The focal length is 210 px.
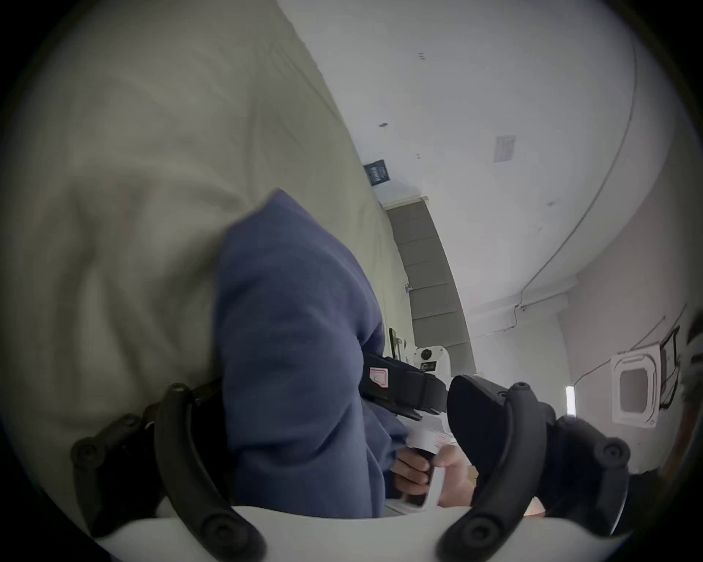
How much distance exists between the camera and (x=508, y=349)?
9.391 ft

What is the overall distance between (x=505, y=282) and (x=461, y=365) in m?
2.462

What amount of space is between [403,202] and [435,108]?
0.659 m

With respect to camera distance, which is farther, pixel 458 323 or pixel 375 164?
pixel 375 164

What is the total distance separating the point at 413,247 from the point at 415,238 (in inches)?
2.82

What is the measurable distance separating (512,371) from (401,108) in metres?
3.983

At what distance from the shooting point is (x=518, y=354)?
2759 millimetres

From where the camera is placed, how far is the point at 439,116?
0.843 metres

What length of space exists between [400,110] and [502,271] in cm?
244.8

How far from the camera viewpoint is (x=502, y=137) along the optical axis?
91.2cm

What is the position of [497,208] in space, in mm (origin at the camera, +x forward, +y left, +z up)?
(1556, -1357, 681)

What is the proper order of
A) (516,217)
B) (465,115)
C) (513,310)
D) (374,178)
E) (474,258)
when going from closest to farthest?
(465,115)
(374,178)
(516,217)
(474,258)
(513,310)

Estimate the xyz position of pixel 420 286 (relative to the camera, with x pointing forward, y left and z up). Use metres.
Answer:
(1.054, -0.360, -0.025)

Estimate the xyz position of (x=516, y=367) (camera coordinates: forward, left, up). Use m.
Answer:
(2.686, -2.866, -1.496)

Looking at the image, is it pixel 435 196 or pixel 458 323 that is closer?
pixel 458 323

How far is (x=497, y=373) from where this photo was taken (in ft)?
9.066

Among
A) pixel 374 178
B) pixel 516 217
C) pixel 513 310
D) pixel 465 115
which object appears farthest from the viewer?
pixel 513 310

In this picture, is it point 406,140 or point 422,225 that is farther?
point 422,225

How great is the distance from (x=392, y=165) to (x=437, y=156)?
12.01 inches

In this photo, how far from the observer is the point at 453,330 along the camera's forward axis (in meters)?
0.920

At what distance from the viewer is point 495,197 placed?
142.4 centimetres

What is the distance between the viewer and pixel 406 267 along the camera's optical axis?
1.115 meters

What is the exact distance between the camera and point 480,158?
3.575ft
